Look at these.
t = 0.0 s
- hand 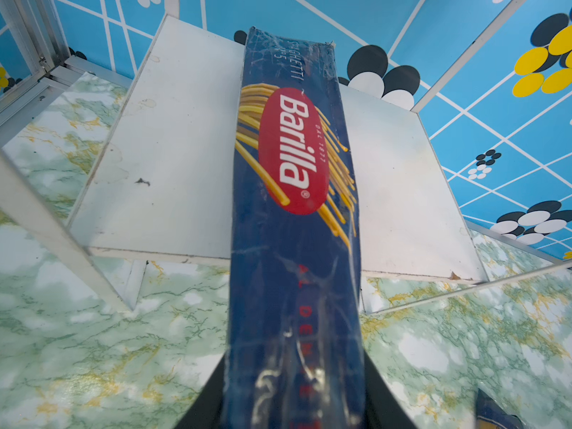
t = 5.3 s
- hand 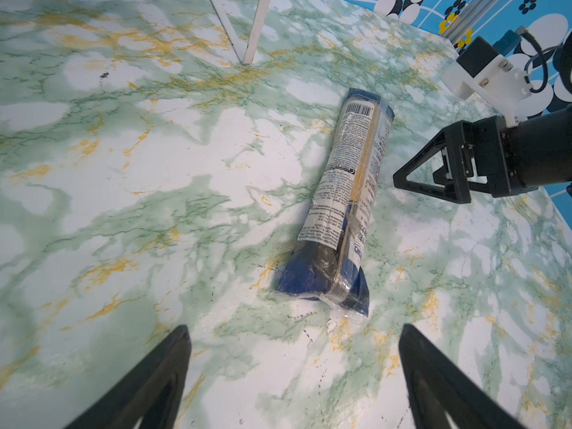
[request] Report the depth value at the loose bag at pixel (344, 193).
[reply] 23 cm
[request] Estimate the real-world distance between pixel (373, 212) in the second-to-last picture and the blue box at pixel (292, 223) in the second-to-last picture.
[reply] 12 cm
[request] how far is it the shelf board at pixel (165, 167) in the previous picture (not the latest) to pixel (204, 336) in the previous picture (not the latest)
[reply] 18 cm
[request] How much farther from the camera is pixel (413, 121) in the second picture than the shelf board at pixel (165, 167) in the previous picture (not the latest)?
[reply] 25 cm
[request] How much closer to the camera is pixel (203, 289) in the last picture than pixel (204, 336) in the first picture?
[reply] 7 cm
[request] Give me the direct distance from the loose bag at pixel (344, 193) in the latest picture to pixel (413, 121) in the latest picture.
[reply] 26 cm
